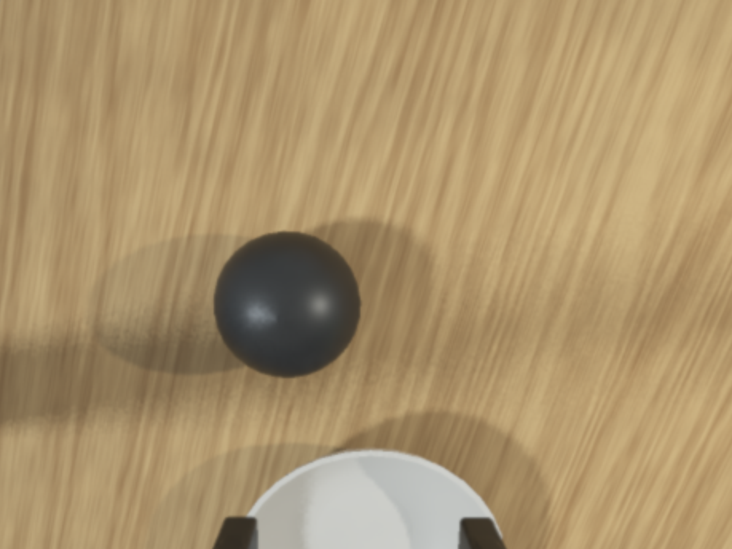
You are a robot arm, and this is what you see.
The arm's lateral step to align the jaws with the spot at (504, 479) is 10 centimeters right.
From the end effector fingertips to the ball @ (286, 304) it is 11 centimeters.
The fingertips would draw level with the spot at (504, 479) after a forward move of 17 centimeters.
